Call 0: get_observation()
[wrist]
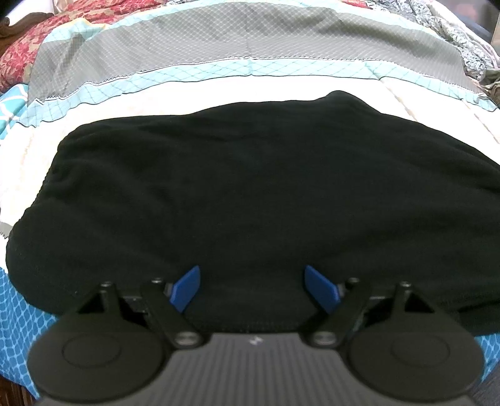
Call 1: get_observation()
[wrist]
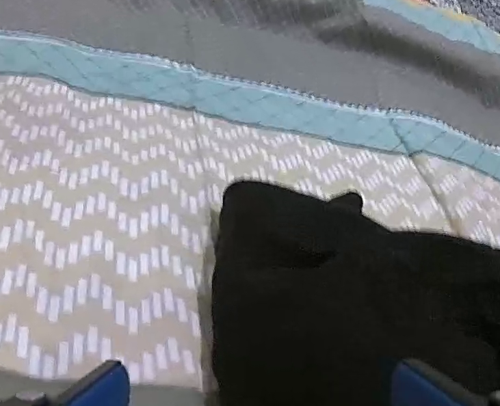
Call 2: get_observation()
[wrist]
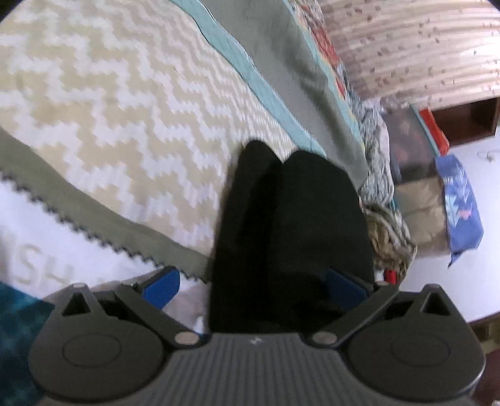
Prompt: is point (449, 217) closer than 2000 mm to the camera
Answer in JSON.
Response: {"result": true}

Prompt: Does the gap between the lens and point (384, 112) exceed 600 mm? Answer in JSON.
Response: {"result": true}

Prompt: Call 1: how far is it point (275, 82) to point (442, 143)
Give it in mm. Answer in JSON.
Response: {"result_mm": 195}

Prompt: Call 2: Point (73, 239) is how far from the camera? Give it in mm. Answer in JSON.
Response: {"result_mm": 88}

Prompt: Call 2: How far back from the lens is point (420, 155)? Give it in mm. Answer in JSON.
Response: {"result_mm": 1039}

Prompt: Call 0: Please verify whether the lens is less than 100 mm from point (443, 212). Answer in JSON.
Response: {"result": false}

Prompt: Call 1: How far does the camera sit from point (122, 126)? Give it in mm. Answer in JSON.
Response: {"result_mm": 384}

